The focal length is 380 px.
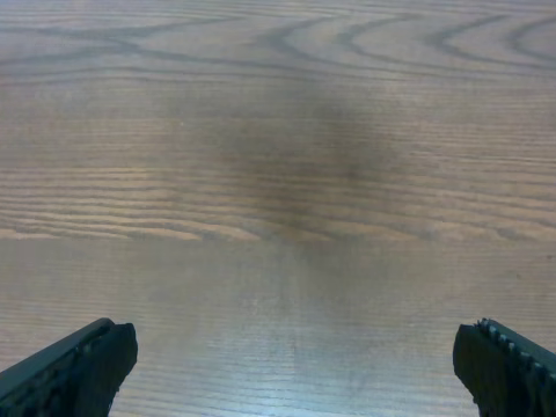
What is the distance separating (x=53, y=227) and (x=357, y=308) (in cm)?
32.9

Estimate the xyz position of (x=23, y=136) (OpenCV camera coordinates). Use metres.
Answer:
(-0.297, -0.085, 0.452)

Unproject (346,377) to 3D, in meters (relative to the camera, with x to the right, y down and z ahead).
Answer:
(0.063, 0.155, 0.342)

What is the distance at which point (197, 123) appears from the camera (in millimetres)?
437

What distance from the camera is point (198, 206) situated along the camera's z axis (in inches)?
15.96

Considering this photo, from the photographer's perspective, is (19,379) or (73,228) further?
(73,228)

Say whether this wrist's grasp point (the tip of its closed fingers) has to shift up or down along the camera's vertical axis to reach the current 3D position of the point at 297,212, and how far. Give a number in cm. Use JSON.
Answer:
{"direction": "up", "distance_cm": 3.0}

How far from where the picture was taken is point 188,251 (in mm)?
391

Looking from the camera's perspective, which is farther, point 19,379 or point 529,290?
point 529,290

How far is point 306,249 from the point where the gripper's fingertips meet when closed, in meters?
0.287

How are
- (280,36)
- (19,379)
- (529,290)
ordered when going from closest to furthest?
1. (19,379)
2. (529,290)
3. (280,36)

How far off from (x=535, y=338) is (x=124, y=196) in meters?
0.436

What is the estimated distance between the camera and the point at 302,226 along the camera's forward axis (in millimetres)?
389

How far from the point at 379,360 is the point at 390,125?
24.7cm

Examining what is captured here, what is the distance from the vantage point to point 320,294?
0.366m

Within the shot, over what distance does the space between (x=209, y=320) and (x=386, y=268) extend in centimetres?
18.1

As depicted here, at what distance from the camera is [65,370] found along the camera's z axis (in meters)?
0.072

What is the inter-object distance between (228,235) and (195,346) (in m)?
0.112

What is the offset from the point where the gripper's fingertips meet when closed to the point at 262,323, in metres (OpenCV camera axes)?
(-0.019, 0.077, 0.268)

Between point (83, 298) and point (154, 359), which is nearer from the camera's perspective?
point (154, 359)

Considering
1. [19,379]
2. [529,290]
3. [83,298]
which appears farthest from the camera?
[83,298]

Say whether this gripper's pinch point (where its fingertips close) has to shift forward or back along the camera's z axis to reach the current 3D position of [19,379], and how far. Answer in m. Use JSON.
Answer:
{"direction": "back", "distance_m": 0.028}

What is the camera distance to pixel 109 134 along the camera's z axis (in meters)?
0.443

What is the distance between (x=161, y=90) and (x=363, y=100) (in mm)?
239

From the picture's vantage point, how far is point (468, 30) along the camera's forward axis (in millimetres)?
446

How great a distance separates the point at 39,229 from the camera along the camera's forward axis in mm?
413

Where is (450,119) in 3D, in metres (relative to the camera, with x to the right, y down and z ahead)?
(0.193, -0.100, 0.412)
